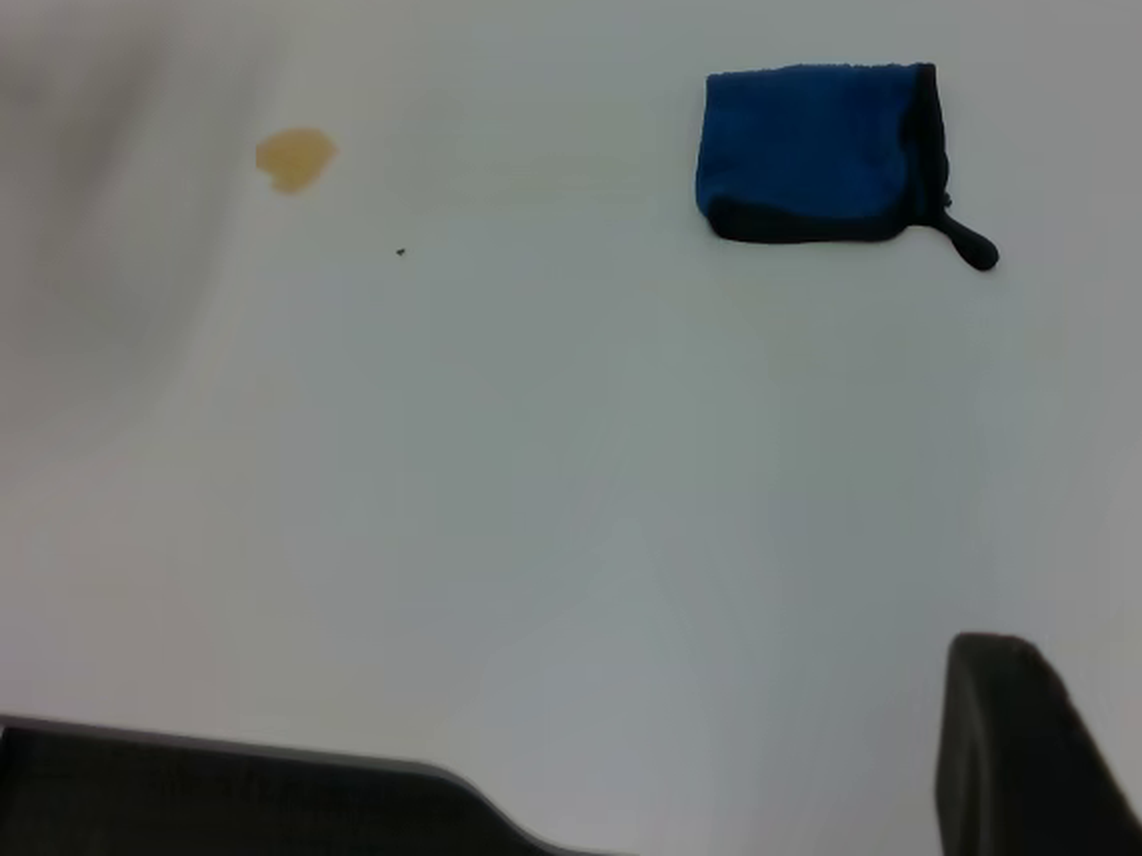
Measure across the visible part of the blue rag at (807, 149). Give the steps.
Physical span ≈ 12.5 cm
Edge pixels: (703, 137), (949, 166)
Span in pixels = sqrt((949 - 703)^2 + (166 - 137)^2) = 248 px
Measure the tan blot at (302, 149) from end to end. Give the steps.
Physical span ≈ 3.6 cm
Edge pixels: (271, 175), (323, 133)
Span in pixels = sqrt((323 - 271)^2 + (175 - 133)^2) = 67 px
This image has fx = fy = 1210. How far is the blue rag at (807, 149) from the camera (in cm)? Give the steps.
Depth = focal length * physical span / span in pixels = 1210 * 12.5 / 248 = 61.0 cm
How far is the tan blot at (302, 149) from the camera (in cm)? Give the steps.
Depth = focal length * physical span / span in pixels = 1210 * 3.6 / 67 = 65.0 cm
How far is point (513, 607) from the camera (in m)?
0.500
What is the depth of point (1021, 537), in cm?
51.3
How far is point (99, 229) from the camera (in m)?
0.613
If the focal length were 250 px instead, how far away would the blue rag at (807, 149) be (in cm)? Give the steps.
Depth = focal length * physical span / span in pixels = 250 * 12.5 / 248 = 12.6 cm
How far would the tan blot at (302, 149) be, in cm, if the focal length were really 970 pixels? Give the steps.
Depth = focal length * physical span / span in pixels = 970 * 3.6 / 67 = 52.1 cm
